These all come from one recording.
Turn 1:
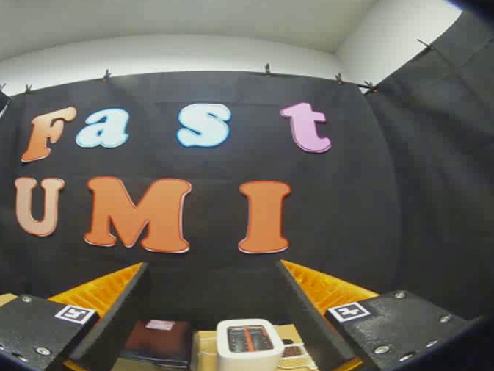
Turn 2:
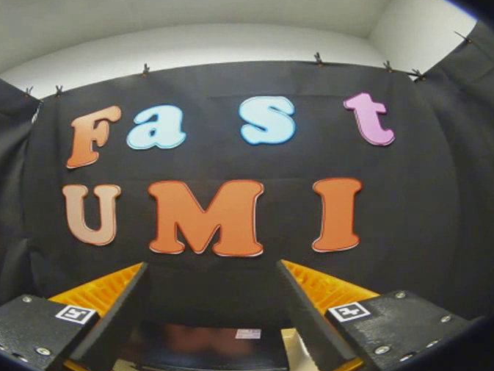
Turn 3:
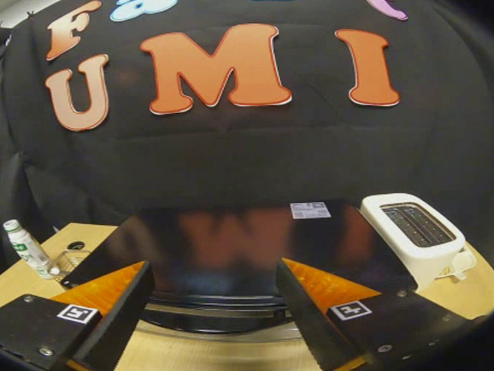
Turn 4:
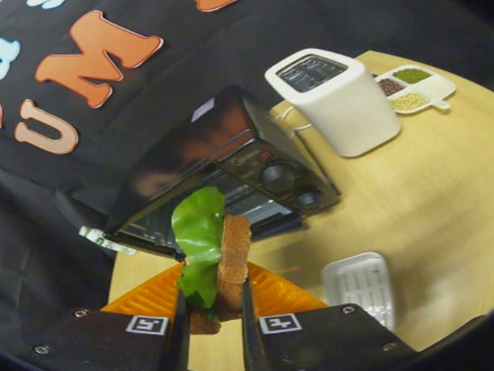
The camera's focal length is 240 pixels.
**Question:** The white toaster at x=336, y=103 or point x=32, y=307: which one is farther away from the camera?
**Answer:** point x=32, y=307

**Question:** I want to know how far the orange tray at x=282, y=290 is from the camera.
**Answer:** about 10.4 cm

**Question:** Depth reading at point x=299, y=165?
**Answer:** about 25.5 cm

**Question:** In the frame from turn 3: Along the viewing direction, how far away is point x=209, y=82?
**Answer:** about 48.7 cm

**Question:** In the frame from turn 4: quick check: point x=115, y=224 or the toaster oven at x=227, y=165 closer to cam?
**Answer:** the toaster oven at x=227, y=165

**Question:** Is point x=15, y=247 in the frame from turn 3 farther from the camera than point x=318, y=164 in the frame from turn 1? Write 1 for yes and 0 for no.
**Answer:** 0

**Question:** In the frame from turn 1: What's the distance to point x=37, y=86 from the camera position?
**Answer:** about 120.2 cm

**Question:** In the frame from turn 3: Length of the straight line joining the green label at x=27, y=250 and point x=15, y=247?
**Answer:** about 3.4 cm

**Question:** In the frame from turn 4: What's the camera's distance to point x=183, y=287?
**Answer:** about 10.3 cm

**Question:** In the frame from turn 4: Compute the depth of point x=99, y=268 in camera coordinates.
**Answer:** about 114.1 cm

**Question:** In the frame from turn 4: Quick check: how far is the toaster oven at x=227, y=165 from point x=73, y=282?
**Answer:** about 131.1 cm

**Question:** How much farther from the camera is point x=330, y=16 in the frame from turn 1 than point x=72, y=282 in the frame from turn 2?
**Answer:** 74.6 cm

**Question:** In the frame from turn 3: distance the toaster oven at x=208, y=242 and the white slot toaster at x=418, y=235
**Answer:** about 31.7 cm

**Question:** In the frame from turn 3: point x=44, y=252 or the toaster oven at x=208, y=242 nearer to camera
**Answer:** the toaster oven at x=208, y=242

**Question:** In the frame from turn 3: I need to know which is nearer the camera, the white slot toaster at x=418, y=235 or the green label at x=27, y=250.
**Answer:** the white slot toaster

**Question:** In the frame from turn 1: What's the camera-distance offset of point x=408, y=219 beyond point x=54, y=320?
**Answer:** about 69.9 cm

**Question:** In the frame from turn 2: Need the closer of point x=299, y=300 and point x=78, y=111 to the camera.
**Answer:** point x=299, y=300

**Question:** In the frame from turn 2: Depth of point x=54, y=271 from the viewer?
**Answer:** about 69.9 cm

